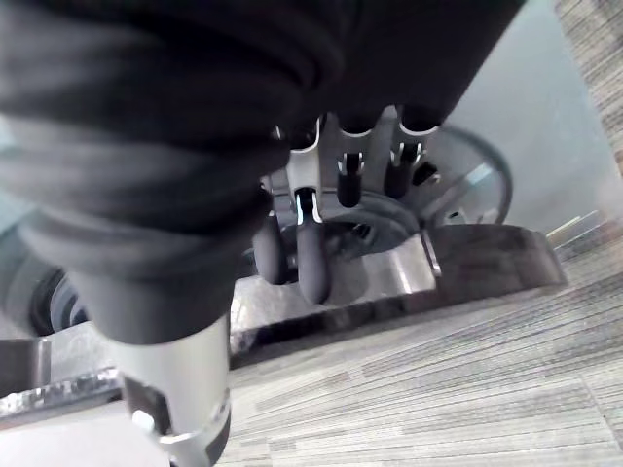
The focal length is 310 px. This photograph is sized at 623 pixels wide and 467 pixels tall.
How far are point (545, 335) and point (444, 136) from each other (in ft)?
1.344

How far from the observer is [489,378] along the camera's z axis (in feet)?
1.620

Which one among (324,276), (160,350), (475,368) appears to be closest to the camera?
(160,350)

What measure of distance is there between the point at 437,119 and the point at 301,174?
53 mm

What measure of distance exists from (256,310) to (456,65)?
107 mm

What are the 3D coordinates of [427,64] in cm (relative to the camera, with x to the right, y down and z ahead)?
(2.7, -3.8, 6.5)

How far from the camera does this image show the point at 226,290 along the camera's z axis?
2.62 inches

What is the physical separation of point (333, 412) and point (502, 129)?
27.34 inches

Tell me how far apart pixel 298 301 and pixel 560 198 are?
29.8 cm

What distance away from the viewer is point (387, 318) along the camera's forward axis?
0.436ft

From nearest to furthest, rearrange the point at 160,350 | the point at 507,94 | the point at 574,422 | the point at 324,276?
1. the point at 160,350
2. the point at 324,276
3. the point at 507,94
4. the point at 574,422

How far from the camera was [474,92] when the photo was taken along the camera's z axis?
0.186 m

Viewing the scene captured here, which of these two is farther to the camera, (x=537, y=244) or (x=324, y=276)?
(x=537, y=244)

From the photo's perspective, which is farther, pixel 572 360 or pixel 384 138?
pixel 572 360

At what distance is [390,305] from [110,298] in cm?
10.8

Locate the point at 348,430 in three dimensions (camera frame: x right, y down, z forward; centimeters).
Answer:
(11.3, 40.9, 69.1)

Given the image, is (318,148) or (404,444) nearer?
(318,148)

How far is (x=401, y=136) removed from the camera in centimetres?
12.1

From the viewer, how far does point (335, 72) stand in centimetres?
6.4

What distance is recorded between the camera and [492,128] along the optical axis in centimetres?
20.9

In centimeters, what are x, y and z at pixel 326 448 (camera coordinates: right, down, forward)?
(6.9, 47.4, 73.1)

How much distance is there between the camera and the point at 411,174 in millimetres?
148

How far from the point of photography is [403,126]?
11.7cm
